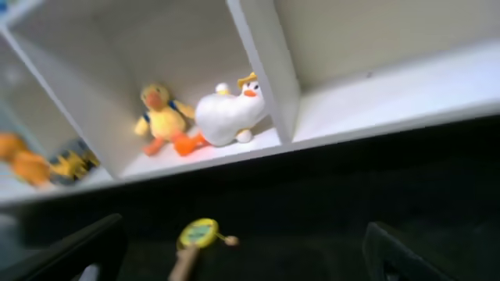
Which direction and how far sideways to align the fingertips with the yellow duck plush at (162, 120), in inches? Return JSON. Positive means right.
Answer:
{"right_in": -7}
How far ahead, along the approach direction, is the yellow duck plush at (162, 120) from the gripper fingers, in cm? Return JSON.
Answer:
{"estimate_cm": 36}
